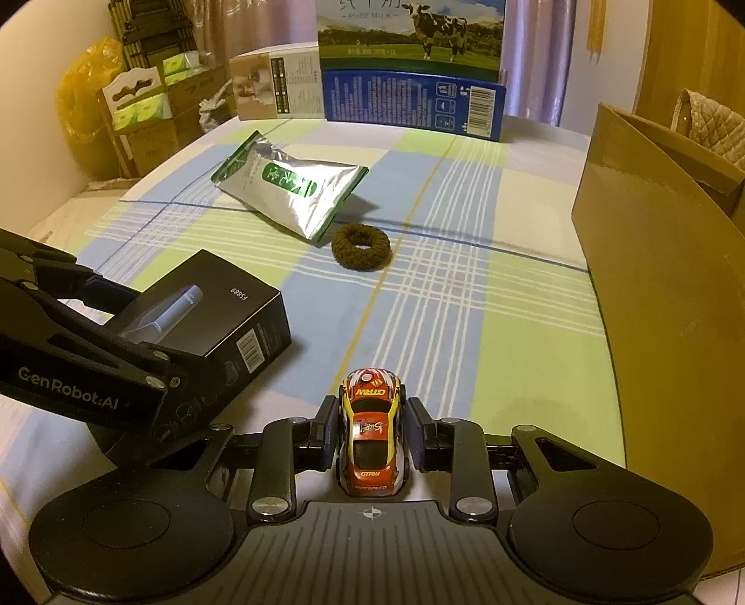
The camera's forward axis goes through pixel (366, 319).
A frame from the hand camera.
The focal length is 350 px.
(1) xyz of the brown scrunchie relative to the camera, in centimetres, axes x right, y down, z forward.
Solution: (-0.8, -4.5, 25.0)
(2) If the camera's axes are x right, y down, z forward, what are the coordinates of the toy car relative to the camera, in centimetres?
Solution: (0.0, 5.0, 11.9)
